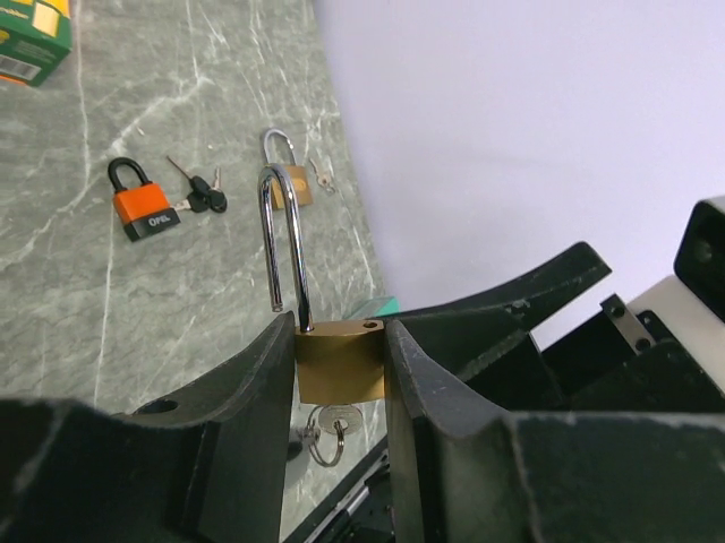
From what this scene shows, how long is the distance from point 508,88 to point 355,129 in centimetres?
25.1

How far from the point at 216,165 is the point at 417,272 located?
0.37 meters

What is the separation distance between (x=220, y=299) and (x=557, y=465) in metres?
0.46

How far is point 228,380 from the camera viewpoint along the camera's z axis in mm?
90

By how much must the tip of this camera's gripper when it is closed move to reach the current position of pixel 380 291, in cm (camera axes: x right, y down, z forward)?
(3.6, 0.9, 55.7)

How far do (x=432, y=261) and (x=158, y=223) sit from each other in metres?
0.44

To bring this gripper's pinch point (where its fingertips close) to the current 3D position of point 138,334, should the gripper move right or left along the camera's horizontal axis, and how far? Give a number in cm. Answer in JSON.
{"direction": "left", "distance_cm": 18.9}

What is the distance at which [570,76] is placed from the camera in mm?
547

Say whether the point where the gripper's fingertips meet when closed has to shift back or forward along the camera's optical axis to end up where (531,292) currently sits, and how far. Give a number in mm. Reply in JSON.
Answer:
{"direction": "forward", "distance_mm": 57}

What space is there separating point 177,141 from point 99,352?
21.8 centimetres

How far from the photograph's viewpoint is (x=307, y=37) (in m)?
0.65

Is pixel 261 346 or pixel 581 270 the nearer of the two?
pixel 261 346

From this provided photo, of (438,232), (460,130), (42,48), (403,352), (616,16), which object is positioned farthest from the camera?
(438,232)

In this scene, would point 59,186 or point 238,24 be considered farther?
point 238,24

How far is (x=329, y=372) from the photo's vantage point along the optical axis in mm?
133

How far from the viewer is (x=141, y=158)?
41.3 cm

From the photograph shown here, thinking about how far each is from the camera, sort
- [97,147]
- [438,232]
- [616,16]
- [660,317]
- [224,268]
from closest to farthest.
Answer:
[660,317]
[97,147]
[224,268]
[616,16]
[438,232]

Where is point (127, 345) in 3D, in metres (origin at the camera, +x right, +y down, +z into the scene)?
(-0.200, 0.061, 0.377)

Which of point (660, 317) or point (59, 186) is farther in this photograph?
point (59, 186)

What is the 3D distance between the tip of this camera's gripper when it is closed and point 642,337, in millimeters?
135

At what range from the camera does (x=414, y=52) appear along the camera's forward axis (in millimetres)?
648

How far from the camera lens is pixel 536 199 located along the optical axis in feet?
1.98

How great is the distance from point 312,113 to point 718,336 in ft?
1.84

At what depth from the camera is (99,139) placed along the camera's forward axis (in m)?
0.38

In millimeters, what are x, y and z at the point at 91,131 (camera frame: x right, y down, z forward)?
(-233, -123, 379)

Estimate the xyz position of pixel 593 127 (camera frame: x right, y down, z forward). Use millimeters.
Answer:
(288, -183, 546)

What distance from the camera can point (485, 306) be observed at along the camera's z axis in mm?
204
